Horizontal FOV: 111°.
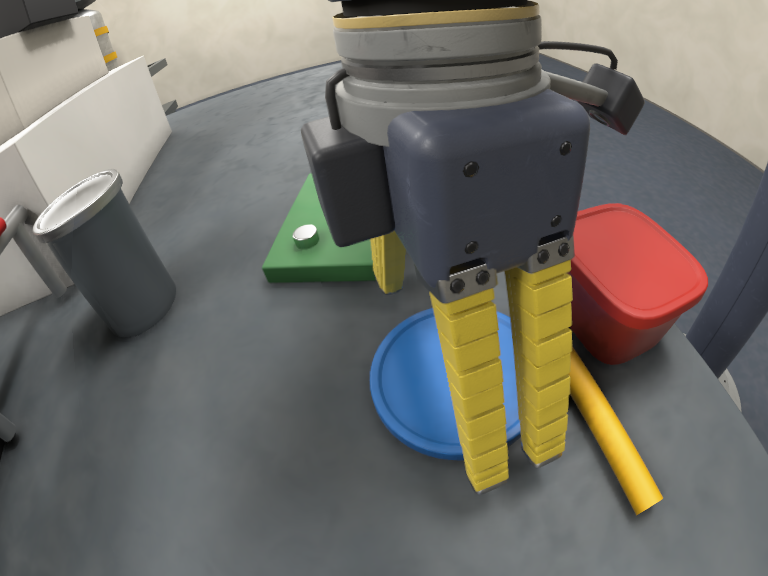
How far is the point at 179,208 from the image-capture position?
17.37 inches

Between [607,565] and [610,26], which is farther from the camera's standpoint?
[610,26]

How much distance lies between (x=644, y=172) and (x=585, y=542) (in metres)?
2.38

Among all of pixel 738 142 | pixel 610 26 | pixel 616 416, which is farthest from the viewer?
pixel 610 26

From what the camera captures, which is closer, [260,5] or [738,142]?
[738,142]

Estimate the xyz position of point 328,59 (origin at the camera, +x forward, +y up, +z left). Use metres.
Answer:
(4.662, 3.037, 0.738)

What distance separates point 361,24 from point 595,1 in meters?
4.40

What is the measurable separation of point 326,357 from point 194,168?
428 millimetres

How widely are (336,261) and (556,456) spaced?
0.20 meters

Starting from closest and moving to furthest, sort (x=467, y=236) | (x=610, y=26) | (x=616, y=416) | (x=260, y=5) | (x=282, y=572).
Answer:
1. (x=467, y=236)
2. (x=282, y=572)
3. (x=616, y=416)
4. (x=610, y=26)
5. (x=260, y=5)

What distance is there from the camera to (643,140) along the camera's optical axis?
2184mm

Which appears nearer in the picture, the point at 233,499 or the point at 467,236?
the point at 467,236

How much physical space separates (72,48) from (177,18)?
4967 mm

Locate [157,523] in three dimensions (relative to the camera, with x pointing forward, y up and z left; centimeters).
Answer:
(17.9, -13.8, 13.3)

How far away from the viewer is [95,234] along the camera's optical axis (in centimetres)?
23.0

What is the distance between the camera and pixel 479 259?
11.6 cm

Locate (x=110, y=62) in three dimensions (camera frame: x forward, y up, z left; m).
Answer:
(1.856, 1.459, 1.770)

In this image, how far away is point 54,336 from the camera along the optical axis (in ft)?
1.01

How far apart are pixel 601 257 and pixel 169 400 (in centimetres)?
29.3

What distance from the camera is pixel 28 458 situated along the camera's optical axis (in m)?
0.21

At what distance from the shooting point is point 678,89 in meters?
2.38

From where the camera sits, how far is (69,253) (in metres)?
0.23

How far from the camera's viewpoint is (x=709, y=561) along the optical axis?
119mm
